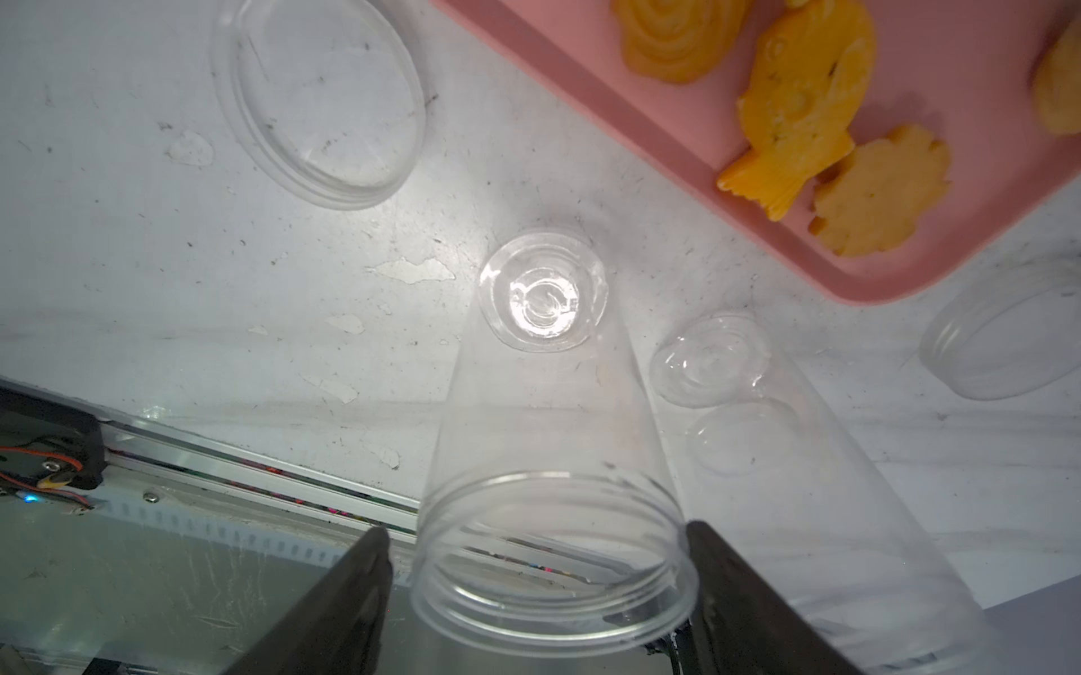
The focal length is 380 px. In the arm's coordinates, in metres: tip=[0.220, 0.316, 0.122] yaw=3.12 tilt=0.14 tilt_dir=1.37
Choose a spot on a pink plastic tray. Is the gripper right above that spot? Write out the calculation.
Pink plastic tray: at (959, 50)
Where the gripper would land: (542, 319)
Gap right in the picture ~ 0.134 m
Gap up in the picture ~ 0.097 m
Picture right, in the arm's axes = (cos(yaw), sin(yaw)) = (cos(3.12), sin(3.12)) = (-1.000, 0.022)
Picture up, in the arm's axes = (-sin(yaw), cos(yaw)) = (-0.022, -1.000)
Move = gap right * picture right + gap up * picture up = 0.134 * (-1.000, 0.022) + 0.097 * (-0.022, -1.000) = (-0.136, -0.094) m
Target = tip + move = (0.220, 0.316) + (-0.136, -0.094) = (0.084, 0.222) m
Length of the move = sqrt((-0.136)**2 + (-0.094)**2) = 0.165 m
Lined up (within 0.02 m)? 0.165 >= 0.02, so no
